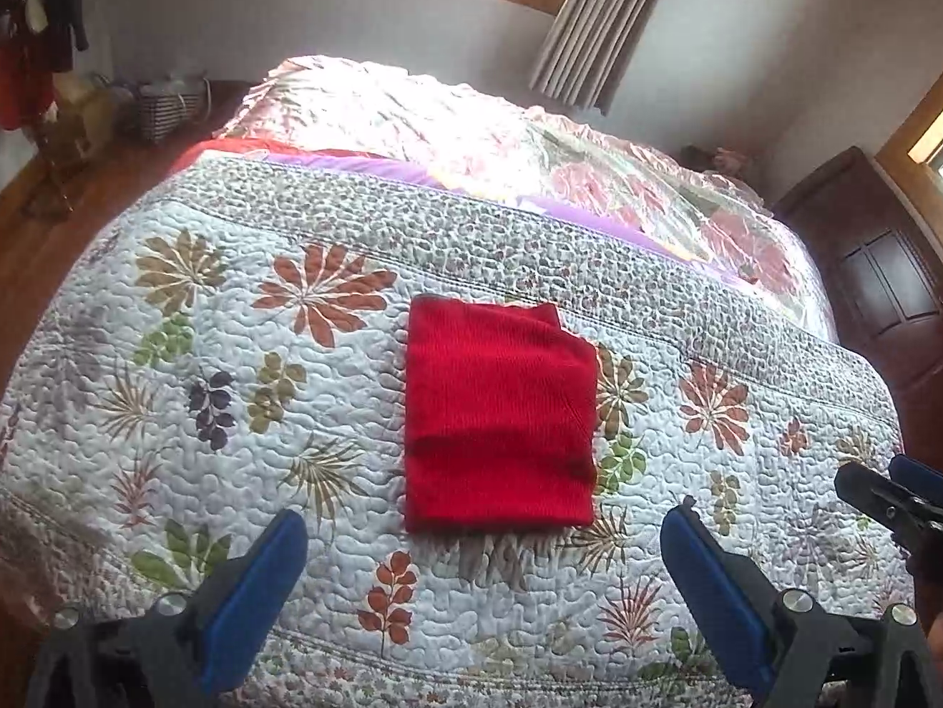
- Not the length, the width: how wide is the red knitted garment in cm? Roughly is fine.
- about 23 cm
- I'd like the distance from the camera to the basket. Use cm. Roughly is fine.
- about 138 cm
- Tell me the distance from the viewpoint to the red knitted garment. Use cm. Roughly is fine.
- about 50 cm
